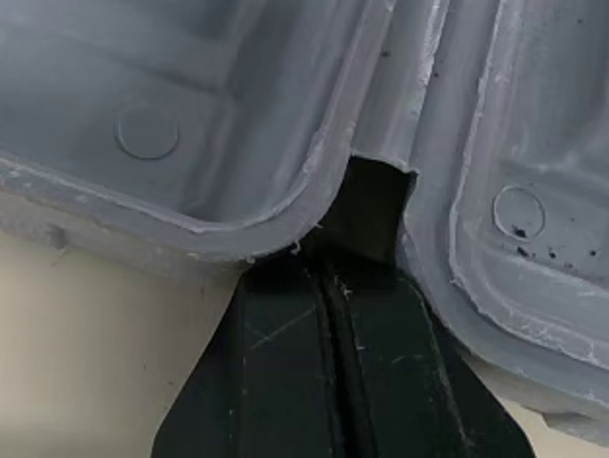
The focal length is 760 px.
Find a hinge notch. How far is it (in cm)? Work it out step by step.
Position in the image: (378, 186)
Edge pixels: (348, 250), (371, 161)
Apparent span = sqrt((371 - 348)**2 + (250 - 161)**2) = 92 px
True span ~ 1.1 cm
Distance = focal length * true span / apparent span = 760 * 1.1 / 92 = 9.1 cm
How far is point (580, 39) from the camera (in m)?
0.111
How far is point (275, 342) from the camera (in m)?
0.071
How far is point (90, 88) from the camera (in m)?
0.098
